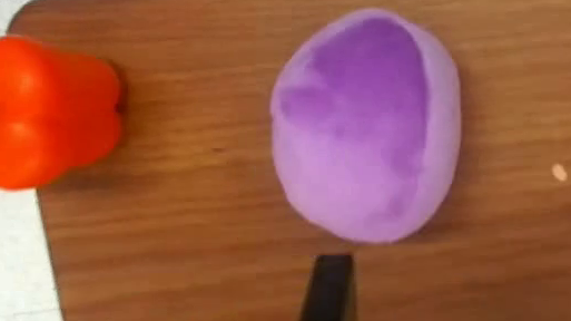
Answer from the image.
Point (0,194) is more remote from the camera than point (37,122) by 95 cm.
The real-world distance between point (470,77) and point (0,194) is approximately 104 cm.
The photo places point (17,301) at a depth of 123 cm.
